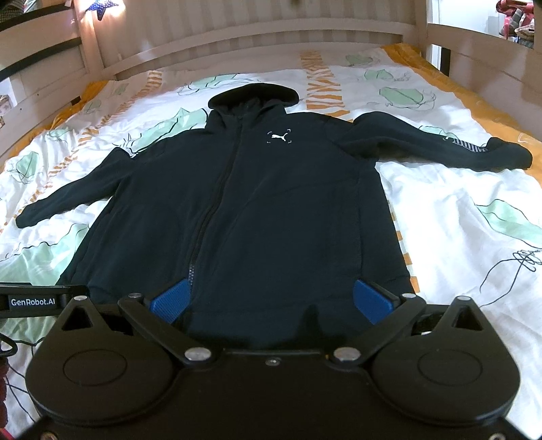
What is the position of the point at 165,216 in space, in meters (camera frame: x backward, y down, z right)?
(-0.308, -0.008, -0.144)

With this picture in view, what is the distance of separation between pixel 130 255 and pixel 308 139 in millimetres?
314

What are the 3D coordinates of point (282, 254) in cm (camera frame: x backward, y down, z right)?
(-22.7, 2.8, 0.6)

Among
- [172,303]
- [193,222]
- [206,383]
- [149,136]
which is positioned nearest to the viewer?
[206,383]

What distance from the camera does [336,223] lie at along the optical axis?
9.46 inches

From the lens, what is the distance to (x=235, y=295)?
8.09 inches

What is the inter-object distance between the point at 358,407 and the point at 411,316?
4.3 centimetres

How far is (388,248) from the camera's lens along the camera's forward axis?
0.205m

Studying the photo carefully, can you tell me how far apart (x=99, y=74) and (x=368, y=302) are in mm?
1752

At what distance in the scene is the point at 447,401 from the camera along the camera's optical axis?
0.108ft

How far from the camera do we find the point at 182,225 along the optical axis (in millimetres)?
289

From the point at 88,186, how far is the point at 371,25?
131.5 cm

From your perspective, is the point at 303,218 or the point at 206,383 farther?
the point at 303,218

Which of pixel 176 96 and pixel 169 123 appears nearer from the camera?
pixel 169 123

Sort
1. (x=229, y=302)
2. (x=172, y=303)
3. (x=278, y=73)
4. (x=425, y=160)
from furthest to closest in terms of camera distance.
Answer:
1. (x=278, y=73)
2. (x=425, y=160)
3. (x=229, y=302)
4. (x=172, y=303)

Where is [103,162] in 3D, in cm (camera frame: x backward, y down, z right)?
(-44.7, -13.1, -37.5)

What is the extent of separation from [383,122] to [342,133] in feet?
0.243

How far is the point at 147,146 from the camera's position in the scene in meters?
0.525

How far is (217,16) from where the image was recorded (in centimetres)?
94.2

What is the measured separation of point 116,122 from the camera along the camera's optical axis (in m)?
0.756

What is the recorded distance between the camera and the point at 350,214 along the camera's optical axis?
24.5 centimetres

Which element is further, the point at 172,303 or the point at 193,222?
the point at 193,222

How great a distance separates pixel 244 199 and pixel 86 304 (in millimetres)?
246
